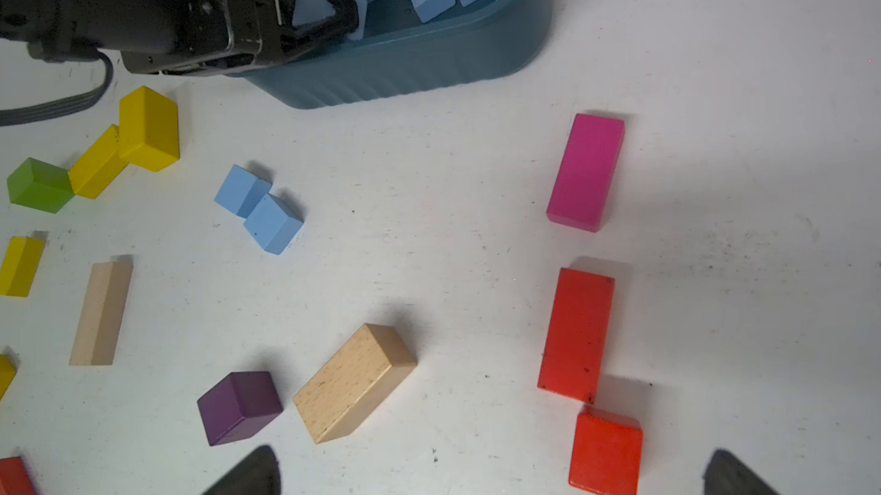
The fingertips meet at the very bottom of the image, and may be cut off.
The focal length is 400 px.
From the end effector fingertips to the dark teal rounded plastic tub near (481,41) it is 21.0 cm.
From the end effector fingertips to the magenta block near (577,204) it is 15.5 cm.
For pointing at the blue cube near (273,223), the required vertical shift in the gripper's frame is down.
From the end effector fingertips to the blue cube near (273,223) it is 25.0 cm.
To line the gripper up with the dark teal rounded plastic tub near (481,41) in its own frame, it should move 0.9 cm left and 8.1 cm up.
